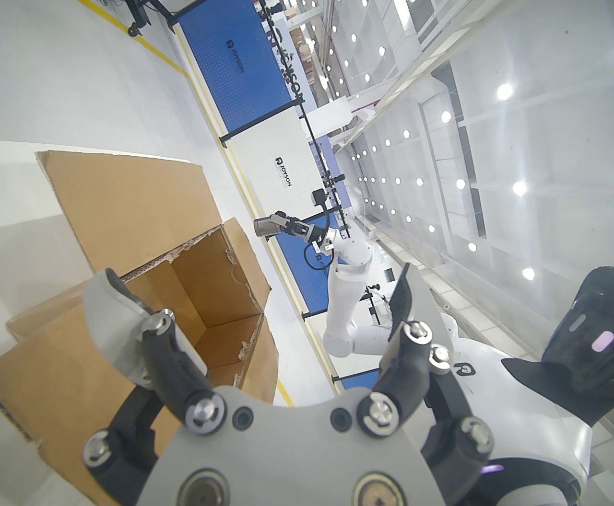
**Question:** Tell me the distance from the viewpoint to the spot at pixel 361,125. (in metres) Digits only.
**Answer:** 6.89

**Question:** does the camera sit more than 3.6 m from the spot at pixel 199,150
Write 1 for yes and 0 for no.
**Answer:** 0

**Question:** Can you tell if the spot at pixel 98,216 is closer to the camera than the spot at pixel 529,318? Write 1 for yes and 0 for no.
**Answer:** 1

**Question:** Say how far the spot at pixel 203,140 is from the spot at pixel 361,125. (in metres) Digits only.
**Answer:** 6.04

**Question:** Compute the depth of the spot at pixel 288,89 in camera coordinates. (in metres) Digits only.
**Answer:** 2.64

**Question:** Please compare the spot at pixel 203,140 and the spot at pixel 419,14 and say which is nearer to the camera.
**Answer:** spot at pixel 203,140

